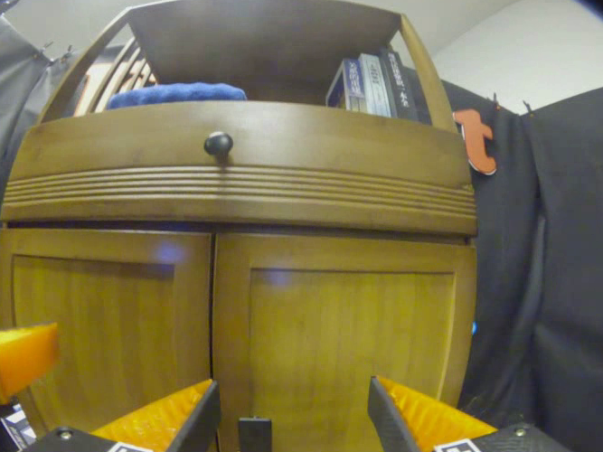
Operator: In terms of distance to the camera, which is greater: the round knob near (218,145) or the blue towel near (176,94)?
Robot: I think the blue towel.
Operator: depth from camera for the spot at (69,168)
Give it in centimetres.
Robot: The spot at (69,168) sits about 21.7 centimetres away.
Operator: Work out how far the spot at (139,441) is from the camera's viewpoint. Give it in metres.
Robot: I'd say 0.063 metres.
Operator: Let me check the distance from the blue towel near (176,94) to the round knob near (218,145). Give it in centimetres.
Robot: ~13.9 centimetres
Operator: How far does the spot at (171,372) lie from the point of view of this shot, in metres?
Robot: That's 0.206 metres.
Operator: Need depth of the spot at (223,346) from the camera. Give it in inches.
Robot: About 8.7 inches from the camera.
